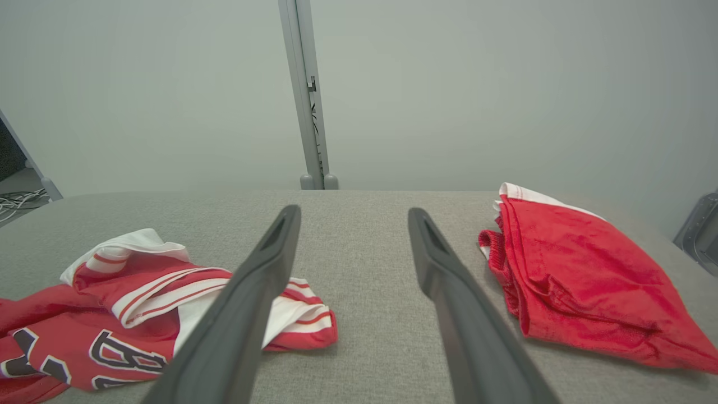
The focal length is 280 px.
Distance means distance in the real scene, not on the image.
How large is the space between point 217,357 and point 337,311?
20.8 centimetres

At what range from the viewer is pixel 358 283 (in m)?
0.274

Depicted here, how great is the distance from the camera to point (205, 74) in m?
0.661

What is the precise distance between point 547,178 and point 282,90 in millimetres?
699

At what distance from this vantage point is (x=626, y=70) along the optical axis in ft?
1.746

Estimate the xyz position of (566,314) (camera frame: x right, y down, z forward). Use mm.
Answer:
(167, 93, 210)

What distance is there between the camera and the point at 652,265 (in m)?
0.231

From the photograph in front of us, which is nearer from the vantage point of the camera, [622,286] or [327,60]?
[622,286]

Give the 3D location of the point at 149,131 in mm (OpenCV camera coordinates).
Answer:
(-595, -191, 766)

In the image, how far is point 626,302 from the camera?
205 millimetres

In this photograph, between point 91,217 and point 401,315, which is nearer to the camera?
point 401,315

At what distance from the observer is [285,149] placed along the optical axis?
74.2 cm

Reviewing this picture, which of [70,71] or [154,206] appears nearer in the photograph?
[154,206]

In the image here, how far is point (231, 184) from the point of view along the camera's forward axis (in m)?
0.829

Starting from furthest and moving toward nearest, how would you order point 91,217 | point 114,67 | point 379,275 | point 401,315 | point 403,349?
point 114,67, point 91,217, point 379,275, point 401,315, point 403,349

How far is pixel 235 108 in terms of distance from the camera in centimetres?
69.8

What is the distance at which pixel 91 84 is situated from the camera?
2.330 ft

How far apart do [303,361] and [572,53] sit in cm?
71.7

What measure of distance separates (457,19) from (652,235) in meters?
0.487

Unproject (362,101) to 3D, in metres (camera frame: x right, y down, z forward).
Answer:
(0.012, -0.231, 0.648)

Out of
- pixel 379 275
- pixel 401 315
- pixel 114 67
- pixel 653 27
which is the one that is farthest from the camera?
pixel 114 67

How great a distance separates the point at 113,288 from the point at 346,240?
0.729ft

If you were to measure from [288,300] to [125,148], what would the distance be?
2.954ft
